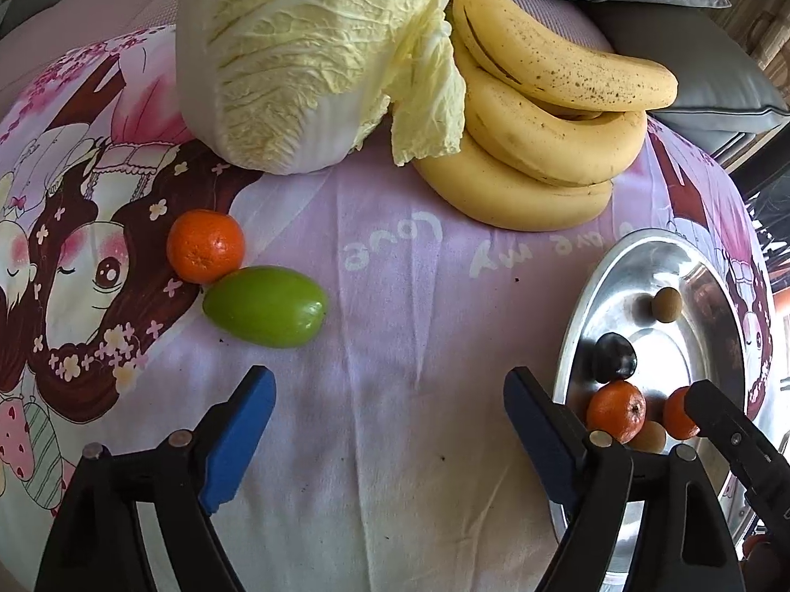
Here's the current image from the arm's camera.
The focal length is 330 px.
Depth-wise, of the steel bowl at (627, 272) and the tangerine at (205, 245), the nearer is the tangerine.
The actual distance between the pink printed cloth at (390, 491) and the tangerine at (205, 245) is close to 14.2 cm.
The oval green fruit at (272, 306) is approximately 3.5 cm in width.
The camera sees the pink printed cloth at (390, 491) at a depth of 13.6 cm.
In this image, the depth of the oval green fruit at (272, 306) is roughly 12.9 cm.
